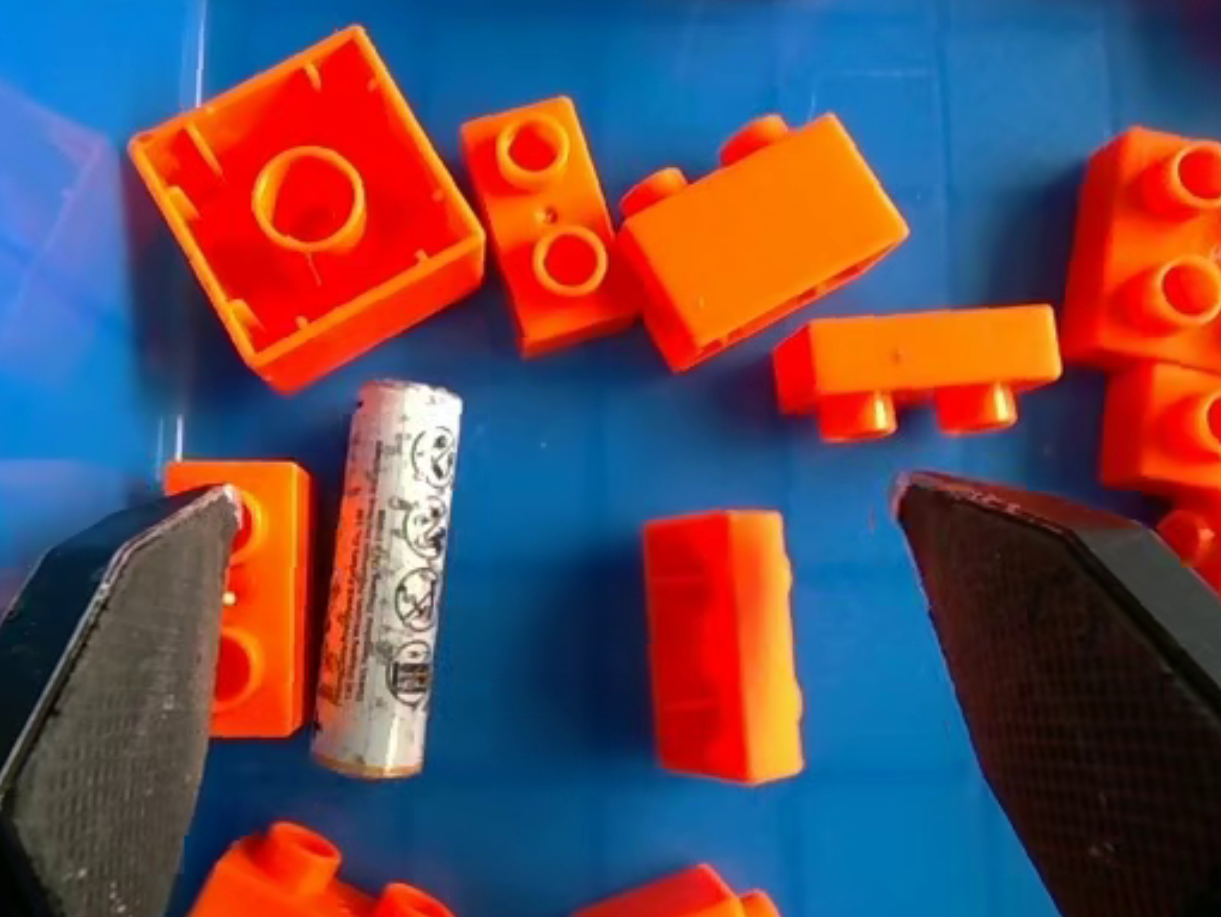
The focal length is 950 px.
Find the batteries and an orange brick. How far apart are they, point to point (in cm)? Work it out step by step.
Batteries: pixel (386, 575), depth ~ 11.3 cm
Orange brick: pixel (243, 594), depth ~ 10.8 cm
Offset across the image ~ 1.6 cm
Depth offset = 11.3 - 10.8 = 0.5 cm
Total distance = sqrt(offset across the image**2 + depth offset**2) = sqrt(1.6**2 + 0.5**2) = 1.7 cm
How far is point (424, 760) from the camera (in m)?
0.122
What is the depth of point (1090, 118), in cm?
13.6
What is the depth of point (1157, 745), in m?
0.063
